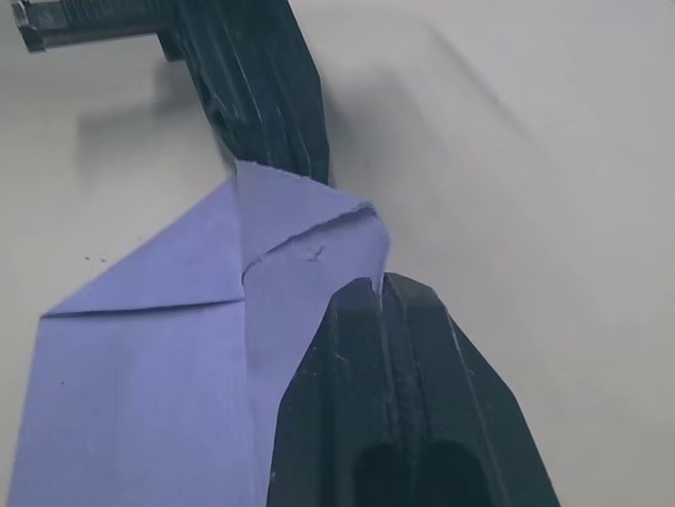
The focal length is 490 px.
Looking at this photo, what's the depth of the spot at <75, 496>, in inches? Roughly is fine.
4 inches

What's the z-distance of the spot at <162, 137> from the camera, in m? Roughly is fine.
0.18 metres

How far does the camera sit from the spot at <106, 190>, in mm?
160 millimetres

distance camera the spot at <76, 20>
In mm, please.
141 millimetres

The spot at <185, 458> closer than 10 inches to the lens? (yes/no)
yes

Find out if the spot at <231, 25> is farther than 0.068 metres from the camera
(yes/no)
yes

